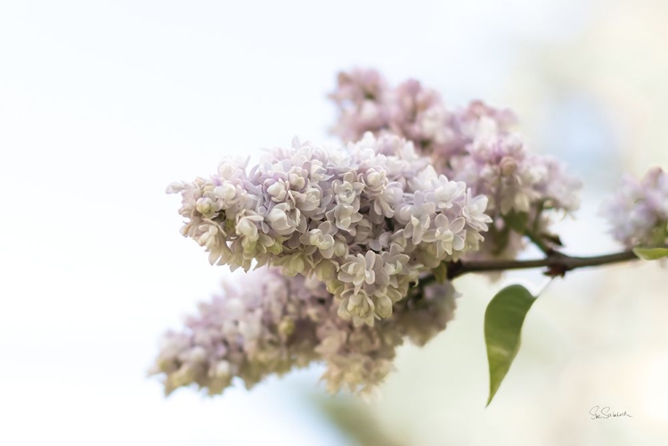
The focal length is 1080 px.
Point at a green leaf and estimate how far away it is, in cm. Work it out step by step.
Position in the image: (504, 331)
Opposite edges: (488, 405), (515, 284)
Size in pixels = √((515 − 488)² + (405 − 284)²) = 124 px
Physical size ≈ 5.4 cm
Depth = focal length × physical size ÷ size in pixels = 1080 × 5.4 ÷ 124 = 47.0 cm
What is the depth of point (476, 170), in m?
0.499
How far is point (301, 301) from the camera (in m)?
0.524
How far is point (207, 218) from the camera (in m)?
0.398
